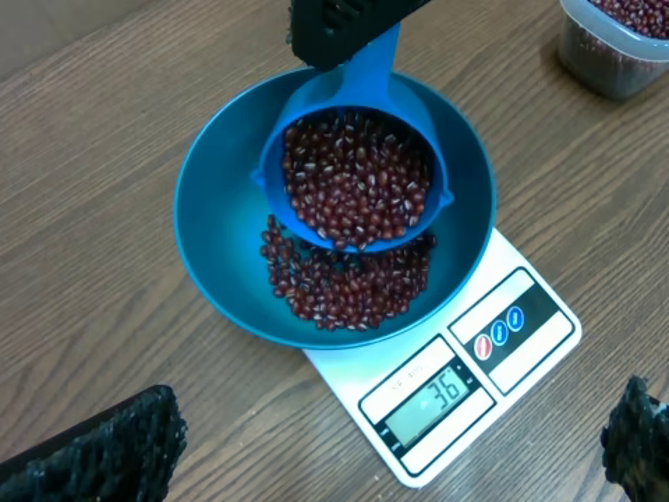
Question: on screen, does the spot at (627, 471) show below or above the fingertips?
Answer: Below.

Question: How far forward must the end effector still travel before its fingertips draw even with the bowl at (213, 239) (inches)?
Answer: 6.4 in.

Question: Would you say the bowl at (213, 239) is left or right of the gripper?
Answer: Left.

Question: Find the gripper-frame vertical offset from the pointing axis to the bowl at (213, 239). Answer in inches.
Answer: 1.3 in down.

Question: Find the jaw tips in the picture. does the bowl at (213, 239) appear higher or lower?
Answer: Higher.

